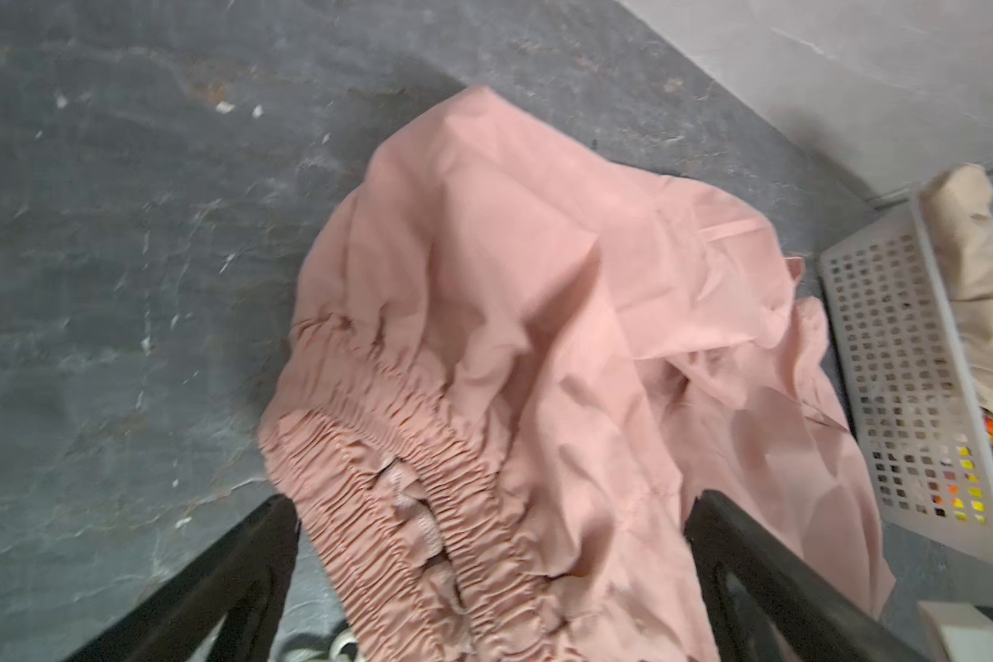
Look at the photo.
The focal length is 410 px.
> Does aligning the hand with the white drawstring involve moving right?
nope
> How far must you still advance to be level with the white drawstring?
Counting only the direction the gripper points, the white drawstring is ahead of the jaw tips by 0.035 m.
> Which vertical way does the arm shift, in its camera's picture, to aim straight at the white drawstring?
To aim directly at the white drawstring, the end effector must shift, in its own camera frame, down.
